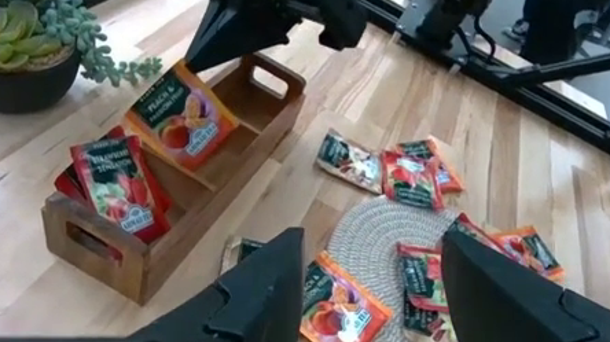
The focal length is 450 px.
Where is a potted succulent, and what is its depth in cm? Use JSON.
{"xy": [11, 40], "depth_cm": 31.6}
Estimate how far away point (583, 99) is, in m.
0.796
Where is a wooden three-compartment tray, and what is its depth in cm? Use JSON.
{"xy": [133, 265], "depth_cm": 27.5}
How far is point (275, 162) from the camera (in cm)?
44.1
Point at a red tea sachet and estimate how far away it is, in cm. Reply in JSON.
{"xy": [117, 180], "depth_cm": 29.9}
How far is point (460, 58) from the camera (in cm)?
70.2
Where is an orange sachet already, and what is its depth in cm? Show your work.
Position in the image: (346, 315)
Opposite edges: (310, 341), (359, 285)
Size in the image = √((359 - 310)² + (341 - 285)²) = 74 px
True size ≈ 6.0 cm
Distance = focal length × true size / size in the image = 450 × 6.0 / 74 = 36.5 cm
